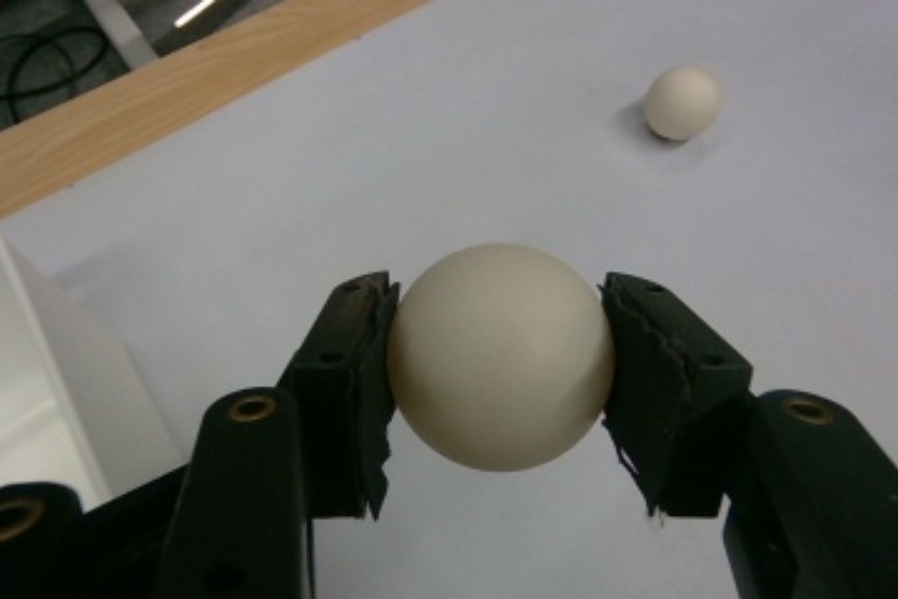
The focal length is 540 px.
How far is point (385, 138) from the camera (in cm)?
32.2
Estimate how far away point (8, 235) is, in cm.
29.0
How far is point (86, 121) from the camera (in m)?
0.360
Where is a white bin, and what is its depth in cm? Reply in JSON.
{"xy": [36, 413], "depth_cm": 24.2}
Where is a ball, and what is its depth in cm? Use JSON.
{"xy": [682, 98], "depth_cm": 29.1}
